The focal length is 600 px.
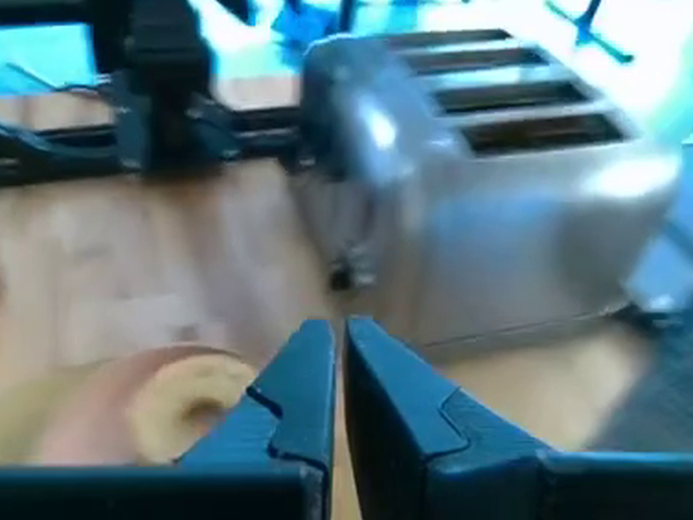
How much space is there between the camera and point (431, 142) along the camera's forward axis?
41.8cm

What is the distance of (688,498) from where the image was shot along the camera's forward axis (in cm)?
3.8

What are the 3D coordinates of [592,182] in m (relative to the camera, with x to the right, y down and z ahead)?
(0.172, -0.055, 0.438)

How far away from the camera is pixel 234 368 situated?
45.3 cm

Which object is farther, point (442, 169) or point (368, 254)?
point (368, 254)

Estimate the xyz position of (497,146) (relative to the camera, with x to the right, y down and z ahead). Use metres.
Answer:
(0.110, -0.085, 0.453)

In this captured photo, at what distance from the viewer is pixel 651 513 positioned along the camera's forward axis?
0.125 feet

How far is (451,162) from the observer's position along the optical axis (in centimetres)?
40.9

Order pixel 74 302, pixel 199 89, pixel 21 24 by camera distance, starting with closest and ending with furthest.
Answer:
pixel 74 302, pixel 199 89, pixel 21 24

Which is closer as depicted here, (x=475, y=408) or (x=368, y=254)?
(x=475, y=408)

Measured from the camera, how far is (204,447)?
2.40 inches

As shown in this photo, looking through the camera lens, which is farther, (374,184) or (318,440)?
(374,184)

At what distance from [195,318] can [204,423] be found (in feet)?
0.39

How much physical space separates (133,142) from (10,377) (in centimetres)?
29.7

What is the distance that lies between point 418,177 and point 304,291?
0.20 m

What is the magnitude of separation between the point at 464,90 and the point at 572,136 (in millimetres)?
89

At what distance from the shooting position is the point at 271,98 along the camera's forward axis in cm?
78.1

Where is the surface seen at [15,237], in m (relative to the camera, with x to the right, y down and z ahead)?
(-0.329, -0.022, 0.557)

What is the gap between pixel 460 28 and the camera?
552 millimetres

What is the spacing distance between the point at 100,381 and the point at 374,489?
1.320ft

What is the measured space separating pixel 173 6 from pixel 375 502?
22.32 inches

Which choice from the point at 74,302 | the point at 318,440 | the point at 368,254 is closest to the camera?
the point at 318,440

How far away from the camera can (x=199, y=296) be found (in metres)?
0.54
